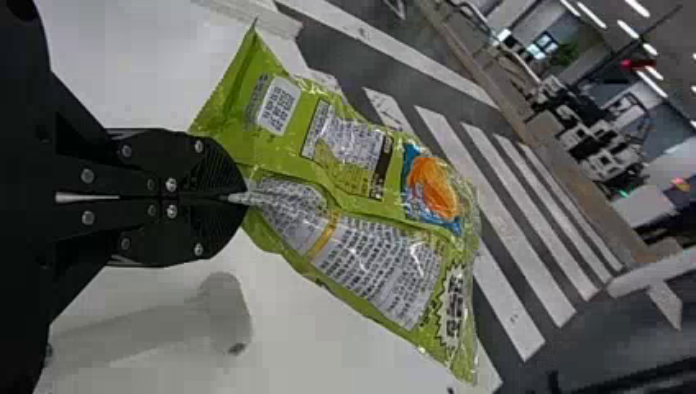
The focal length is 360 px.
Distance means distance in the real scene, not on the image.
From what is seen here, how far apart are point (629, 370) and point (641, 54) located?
458.0 centimetres

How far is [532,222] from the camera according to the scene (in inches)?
142.96

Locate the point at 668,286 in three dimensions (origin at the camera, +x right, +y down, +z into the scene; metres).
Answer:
(5.656, 1.635, 6.343)

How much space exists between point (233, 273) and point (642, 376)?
94.09 inches

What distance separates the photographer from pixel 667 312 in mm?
5019

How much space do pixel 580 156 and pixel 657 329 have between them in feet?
15.217

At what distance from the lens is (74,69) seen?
1.373 feet

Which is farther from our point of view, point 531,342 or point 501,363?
point 531,342

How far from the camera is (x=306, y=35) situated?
285.0cm

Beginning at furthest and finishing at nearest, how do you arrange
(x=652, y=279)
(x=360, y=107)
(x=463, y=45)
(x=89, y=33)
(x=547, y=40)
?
(x=547, y=40) > (x=463, y=45) > (x=652, y=279) > (x=360, y=107) > (x=89, y=33)

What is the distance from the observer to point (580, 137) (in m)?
7.786

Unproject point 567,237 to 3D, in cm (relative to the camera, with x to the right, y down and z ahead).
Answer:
(248.0, 48.6, 411.4)

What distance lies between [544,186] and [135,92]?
5354 mm

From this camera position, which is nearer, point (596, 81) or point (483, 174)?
point (483, 174)

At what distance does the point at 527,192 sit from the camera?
4.188 meters

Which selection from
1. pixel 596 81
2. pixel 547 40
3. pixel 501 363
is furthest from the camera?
pixel 547 40

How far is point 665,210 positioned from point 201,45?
864.5 cm

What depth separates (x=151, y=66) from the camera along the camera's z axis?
0.501 metres

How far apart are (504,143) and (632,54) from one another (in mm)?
2448

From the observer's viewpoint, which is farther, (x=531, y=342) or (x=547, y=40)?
(x=547, y=40)

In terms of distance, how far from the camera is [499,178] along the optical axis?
12.551ft

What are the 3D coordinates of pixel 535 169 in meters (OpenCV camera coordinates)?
(2.668, -0.374, 5.196)

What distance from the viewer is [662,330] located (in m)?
4.317
